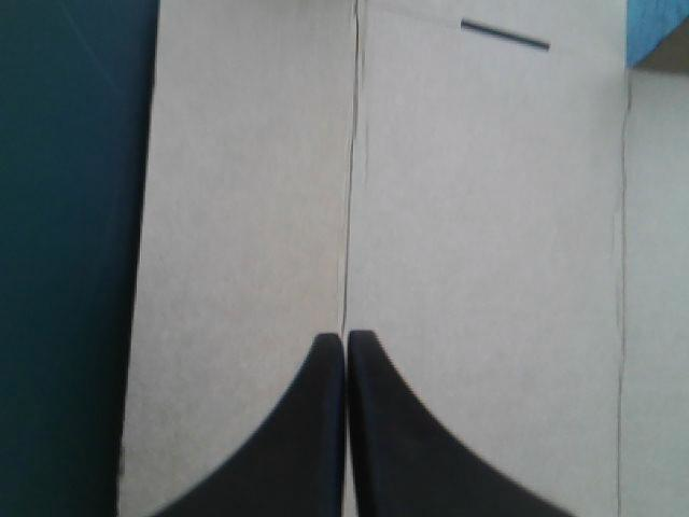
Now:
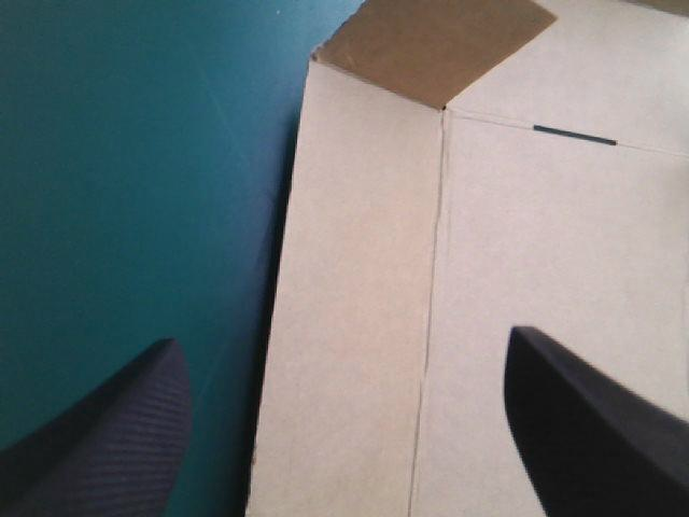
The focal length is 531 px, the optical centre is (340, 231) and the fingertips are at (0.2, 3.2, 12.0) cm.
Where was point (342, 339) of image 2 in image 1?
[238, 297]
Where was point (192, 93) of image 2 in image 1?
out of view
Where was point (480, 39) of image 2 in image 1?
out of view
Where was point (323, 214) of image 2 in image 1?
[204, 124]
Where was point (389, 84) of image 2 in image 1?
out of view
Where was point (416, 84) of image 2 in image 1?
out of view
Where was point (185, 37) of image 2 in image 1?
out of view
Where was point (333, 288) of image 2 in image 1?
[222, 228]
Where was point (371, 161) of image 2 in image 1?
[268, 55]
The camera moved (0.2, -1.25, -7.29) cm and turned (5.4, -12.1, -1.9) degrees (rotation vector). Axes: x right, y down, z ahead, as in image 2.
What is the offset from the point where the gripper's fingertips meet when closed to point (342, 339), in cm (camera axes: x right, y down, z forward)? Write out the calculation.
Same point in image 1: (238, 297)
Lens distortion: small
With the camera's turn undone = (238, 297) rotated by (-5.4, 12.1, 1.9) degrees = (348, 345)
Parallax in x = 348 − 342 = 6 px, too small to triangulate
Estimated depth ≈ 29.4 cm
Right of the camera = (x − centre x) × depth / focal length = (342 − 340) × 29.4 / 531 = 0.1 cm
Down from the camera = (y − centre y) × depth / focal length = (339 − 231) × 29.4 / 531 = 6.0 cm
From the fingertips = (right, down, depth) − fingertips = (0.1, 6.0, 29.4) − (0.2, 3.2, 12.0) = (-0.1, 2.8, 17.4) cm
Is that point where the fingertips would close? no
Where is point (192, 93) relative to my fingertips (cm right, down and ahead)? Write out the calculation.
Same point in image 1: out of view, so can't triangulate
Estimated depth ≈ 30.7 cm
Right of the camera = (x − centre x) × depth / focal length = (192 − 340) × 30.7 / 531 = -8.6 cm
Down from the camera = (y − centre y) × depth / focal length = (93 − 231) × 30.7 / 531 = -8.0 cm
From the fingertips = (right, down, depth) − fingertips = (-8.6, -8.0, 30.7) − (0.2, 3.2, 12.0) = (-8.8, -11.2, 18.7) cm
Is that point where the fingertips would close? no
